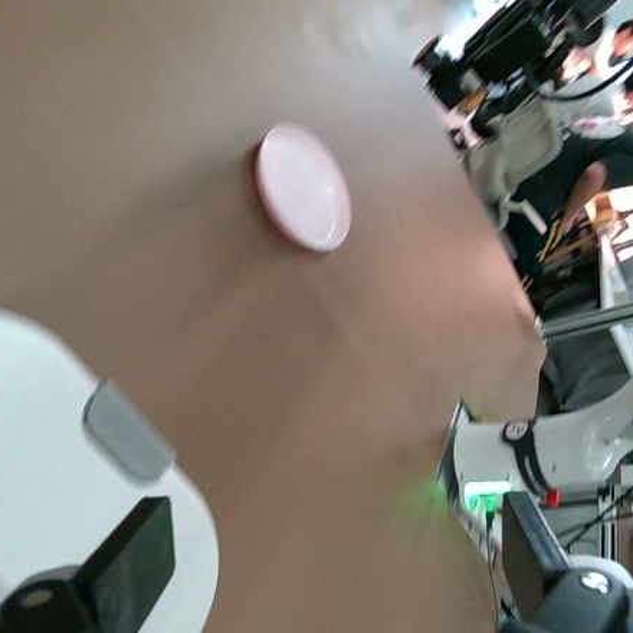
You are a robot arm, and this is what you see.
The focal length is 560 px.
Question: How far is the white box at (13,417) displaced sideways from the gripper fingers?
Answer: left by 17.3 cm

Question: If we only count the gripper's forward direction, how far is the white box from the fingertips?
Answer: 11.4 cm

